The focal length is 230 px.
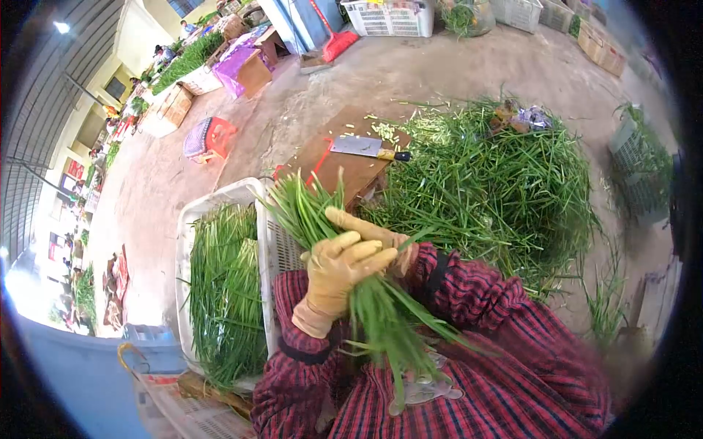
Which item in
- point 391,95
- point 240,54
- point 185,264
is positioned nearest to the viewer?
point 185,264

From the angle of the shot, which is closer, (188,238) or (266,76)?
(188,238)

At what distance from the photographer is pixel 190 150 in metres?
1.119

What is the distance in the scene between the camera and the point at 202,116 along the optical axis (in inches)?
62.42

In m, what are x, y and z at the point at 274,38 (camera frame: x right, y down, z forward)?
(-0.580, -1.363, 1.367)

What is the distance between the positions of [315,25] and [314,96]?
0.786 m

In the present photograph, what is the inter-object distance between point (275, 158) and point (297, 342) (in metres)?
1.058

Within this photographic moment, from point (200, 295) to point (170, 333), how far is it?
757mm

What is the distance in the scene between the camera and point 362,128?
2.451 ft

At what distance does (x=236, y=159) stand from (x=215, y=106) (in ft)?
2.816

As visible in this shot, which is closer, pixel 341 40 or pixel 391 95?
pixel 391 95

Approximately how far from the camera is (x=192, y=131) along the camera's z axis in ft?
3.689

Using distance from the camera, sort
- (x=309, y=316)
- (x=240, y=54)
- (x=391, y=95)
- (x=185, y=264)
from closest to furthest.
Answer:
(x=309, y=316), (x=185, y=264), (x=391, y=95), (x=240, y=54)

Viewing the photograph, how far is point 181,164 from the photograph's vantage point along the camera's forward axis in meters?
1.457

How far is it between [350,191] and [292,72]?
1.241 m

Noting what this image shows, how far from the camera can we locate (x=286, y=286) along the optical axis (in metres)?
0.467

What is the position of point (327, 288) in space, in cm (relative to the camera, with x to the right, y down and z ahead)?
(-2.5, 11.0, 29.0)

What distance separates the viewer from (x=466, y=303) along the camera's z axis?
273 mm

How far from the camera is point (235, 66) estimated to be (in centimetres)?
122.2

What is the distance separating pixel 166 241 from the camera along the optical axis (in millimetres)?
1243

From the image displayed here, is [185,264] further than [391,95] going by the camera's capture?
No

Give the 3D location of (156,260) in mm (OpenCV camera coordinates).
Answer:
(-1419, 403, 1197)

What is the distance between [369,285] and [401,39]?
168.5cm
